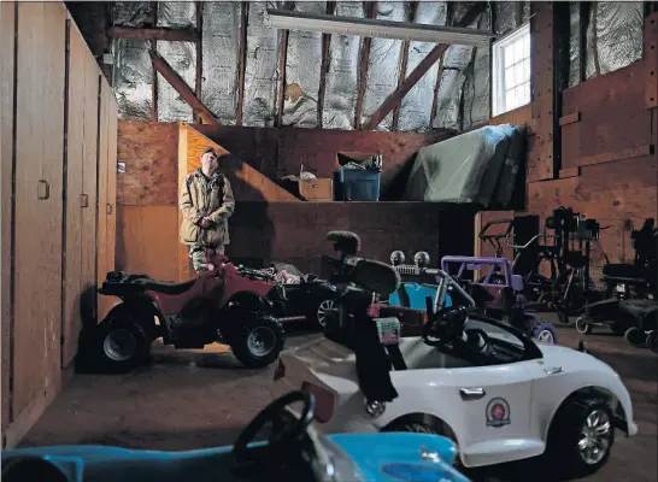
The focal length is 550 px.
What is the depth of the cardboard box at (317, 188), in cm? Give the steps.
Opposite edges: (298, 190), (332, 190)
Physical size ~ 38.1 cm
Size in the image = 332 - 298 = 34 px
Depth = focal length * physical size / size in the image = 550 * 38.1 / 34 = 616.3 cm
